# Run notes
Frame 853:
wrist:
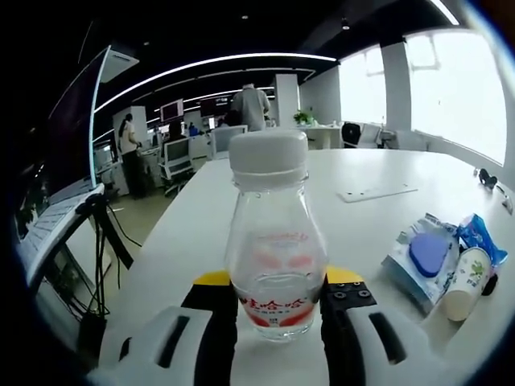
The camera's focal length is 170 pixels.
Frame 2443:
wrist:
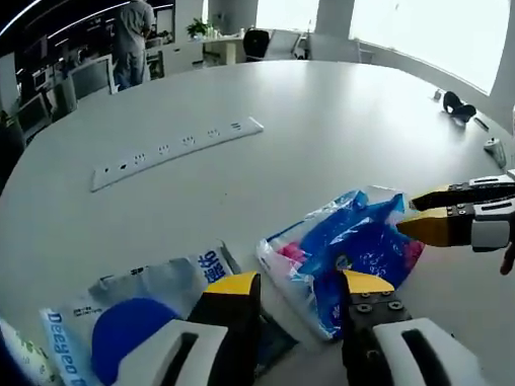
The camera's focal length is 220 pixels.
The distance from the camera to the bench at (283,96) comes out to 0.5 metres.
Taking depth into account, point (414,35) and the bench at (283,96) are 2.1 metres apart.
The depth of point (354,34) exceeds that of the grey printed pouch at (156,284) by 1.7 metres.
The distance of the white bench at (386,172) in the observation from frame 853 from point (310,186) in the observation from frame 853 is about 0.3 metres.
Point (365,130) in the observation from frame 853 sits 2.0 metres from the camera.
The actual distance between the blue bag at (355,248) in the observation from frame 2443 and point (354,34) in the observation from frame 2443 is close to 2.7 metres.
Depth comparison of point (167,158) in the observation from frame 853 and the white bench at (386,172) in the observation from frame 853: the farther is point (167,158) in the observation from frame 853.
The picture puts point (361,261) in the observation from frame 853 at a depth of 0.2 metres.
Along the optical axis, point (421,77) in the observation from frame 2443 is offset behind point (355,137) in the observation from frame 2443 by 1.1 metres.
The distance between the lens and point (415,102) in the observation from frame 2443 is 0.5 metres.
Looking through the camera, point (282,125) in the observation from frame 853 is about 5.1 metres away.
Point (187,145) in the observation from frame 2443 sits 0.3 metres from the camera.
